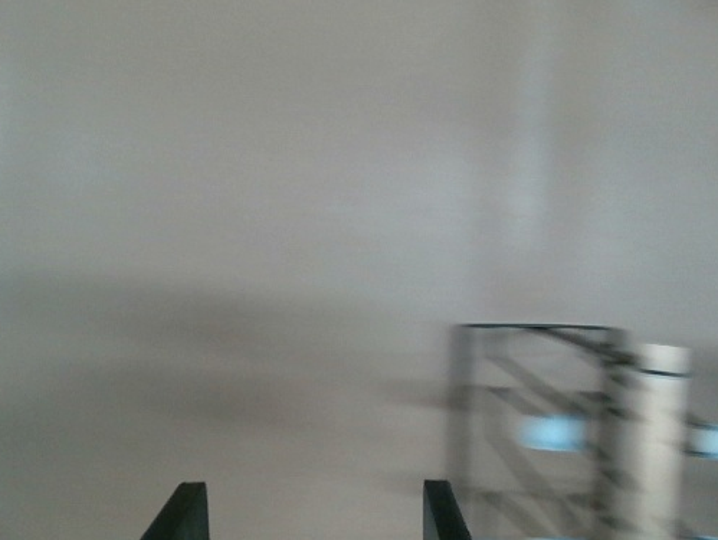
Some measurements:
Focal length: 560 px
(1) Quick one: depth of the spot at pixel (710, 226)?
Solution: About 18.2 inches
(2) What's the depth to the spot at pixel (74, 15)?
Solution: About 17.1 inches
(3) From this vantage point, how far off is the spot at pixel (485, 280)?
Solution: About 18.0 inches
(4) Give the depth of the spot at pixel (312, 293) relative to the camera.
Solution: About 17.7 inches
(5) Are the camera and the spot at pixel (525, 185) separated by more than 30 inches?
Solution: No
(6) How far is the spot at pixel (312, 293) to the spot at pixel (485, 280)?
Solution: About 5.5 inches
